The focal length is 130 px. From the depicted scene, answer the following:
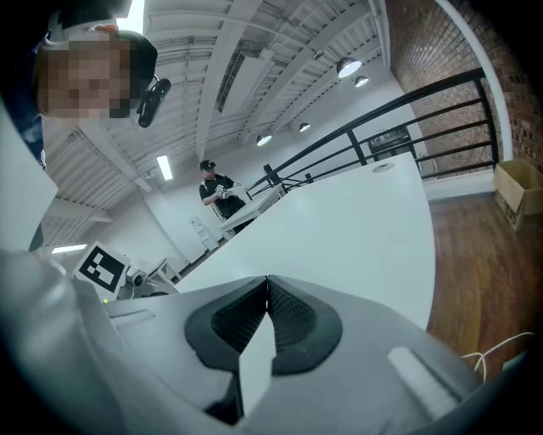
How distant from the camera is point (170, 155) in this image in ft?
9.344

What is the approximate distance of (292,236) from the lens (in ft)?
0.939

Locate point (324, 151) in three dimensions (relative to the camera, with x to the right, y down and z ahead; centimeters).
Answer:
(238.6, -273.7, 513.2)

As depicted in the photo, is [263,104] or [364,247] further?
[263,104]

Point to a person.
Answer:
(223,194)

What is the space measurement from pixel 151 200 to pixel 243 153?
356.1 centimetres

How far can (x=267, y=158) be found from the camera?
520.2 centimetres

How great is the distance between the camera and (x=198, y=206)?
382.0 centimetres

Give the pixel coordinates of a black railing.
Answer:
(408,127)

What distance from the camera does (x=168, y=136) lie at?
7.117 feet

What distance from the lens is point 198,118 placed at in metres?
2.222

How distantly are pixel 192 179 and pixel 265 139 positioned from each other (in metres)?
2.695

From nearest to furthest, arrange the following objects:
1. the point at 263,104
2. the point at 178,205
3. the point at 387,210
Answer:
the point at 387,210, the point at 263,104, the point at 178,205

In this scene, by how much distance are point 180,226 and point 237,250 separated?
4090 millimetres

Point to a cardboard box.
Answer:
[520, 191]

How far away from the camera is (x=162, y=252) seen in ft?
10.357

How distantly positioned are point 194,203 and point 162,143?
2.029 meters

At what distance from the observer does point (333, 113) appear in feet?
13.715

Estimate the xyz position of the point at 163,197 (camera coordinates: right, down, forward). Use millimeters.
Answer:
(-3284, -484, 3239)

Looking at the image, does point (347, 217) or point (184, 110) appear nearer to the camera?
point (347, 217)
